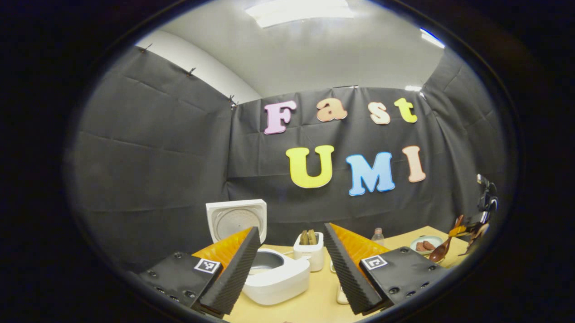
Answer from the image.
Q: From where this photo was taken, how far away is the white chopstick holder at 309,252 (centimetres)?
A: 47.2
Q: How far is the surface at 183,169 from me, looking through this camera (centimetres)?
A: 81.4
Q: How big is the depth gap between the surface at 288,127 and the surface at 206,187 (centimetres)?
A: 17.5
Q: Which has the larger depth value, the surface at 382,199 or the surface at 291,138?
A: surface at 291,138
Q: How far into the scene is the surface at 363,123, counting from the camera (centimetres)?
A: 101.0
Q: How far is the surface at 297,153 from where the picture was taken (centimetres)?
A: 106.6
